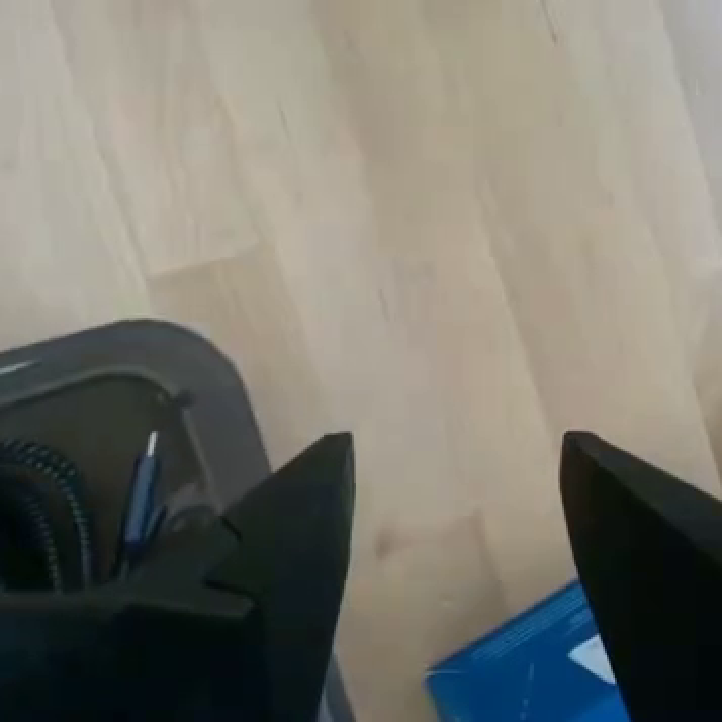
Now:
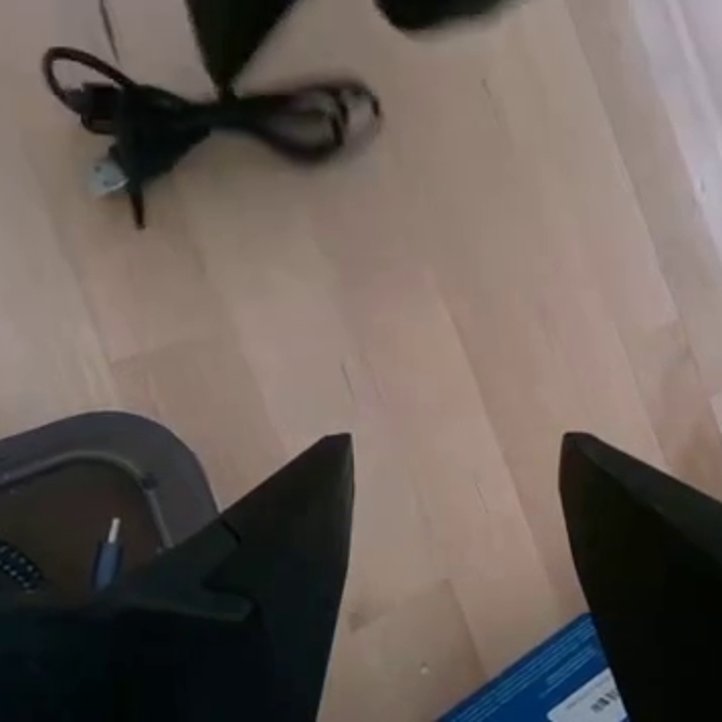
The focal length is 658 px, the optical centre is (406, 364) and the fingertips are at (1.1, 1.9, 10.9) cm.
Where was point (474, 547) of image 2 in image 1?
[503, 482]
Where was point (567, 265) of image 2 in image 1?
[615, 202]
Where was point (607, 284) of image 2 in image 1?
[656, 224]
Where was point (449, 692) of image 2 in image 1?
[470, 627]
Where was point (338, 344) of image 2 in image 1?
[375, 267]
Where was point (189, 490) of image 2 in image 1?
[225, 404]
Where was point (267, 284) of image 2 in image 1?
[307, 198]
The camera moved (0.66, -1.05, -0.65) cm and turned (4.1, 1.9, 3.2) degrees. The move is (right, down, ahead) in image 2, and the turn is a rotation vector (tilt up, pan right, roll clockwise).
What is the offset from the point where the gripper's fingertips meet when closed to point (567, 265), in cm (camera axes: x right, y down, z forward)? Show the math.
Same point in image 1: (615, 202)
Lens distortion: small
With the camera's turn undone = (615, 202) rotated by (-4.1, -1.9, -3.2) degrees = (580, 242)
Disparity in y = 242 − 265 = -23 px
Pixels from centre = 242 − 364 = -122 px
Depth = (focal length × move down − pixels from centre × move ahead) ÷ disparity = (658 × (-1.05) − (-122) × (-0.65)) ÷ (-23) = (-690.9 − 79.3) ÷ (-23) = -770.2 ÷ (-23) = 33.5 cm
Right of the camera = (x − centre x) × depth ÷ focal length = (567 − 406) × 33.5 ÷ 658 = 8.2 cm
Down from the camera = (y − centre y) × depth ÷ focal length = (265 − 364) × 33.5 ÷ 658 = -5.0 cm
Offset = (right, down, depth) − fingertips = (8.2, -5.0, 33.5) − (1.1, 1.9, 10.9) = (7.1, -6.9, 22.6) cm
Between the fingers? no
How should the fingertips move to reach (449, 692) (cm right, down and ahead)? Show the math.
Same point in image 1: (470, 627)
Lens distortion: small
With the camera's turn undone = (470, 627) rotated by (-4.1, -1.9, -3.2) degrees = (466, 679)
Disparity in x = 466 − 449 = 17 px
Pixels from centre = 466 − 406 = 60 px
Depth = (focal length × move right − pixels from centre × move ahead) ÷ disparity = (658 × 0.66 − 60 × (-0.65)) ÷ 17 = (434.28 − (-39)) ÷ 17 = 473.28 ÷ 17 = 27.8 cm
Right of the camera ≈ 1.9 cm
Down from the camera ≈ 14.0 cm
Offset = (right, down, depth) − fingertips = (1.9, 14.0, 27.8) − (1.1, 1.9, 10.9) = (0.8, 12.1, 16.9) cm
Between the fingers? no
